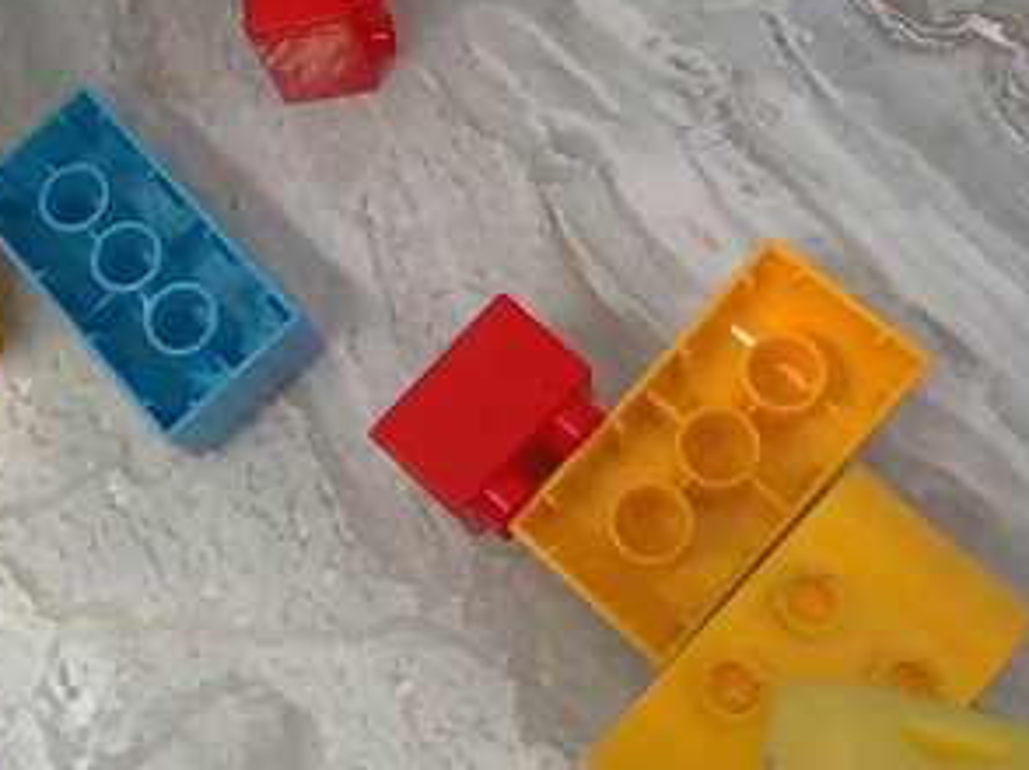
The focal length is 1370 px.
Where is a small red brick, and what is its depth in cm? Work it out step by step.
Location: (488, 404)
Endpoints: (429, 489), (560, 339)
Size in pixels = √((560 − 429)² + (489 − 339)²) = 199 px
Actual size ≈ 3.1 cm
Depth = focal length × actual size / size in pixels = 1370 × 3.1 / 199 = 21.3 cm
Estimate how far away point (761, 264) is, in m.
0.22
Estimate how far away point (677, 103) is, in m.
0.26
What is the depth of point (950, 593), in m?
0.19
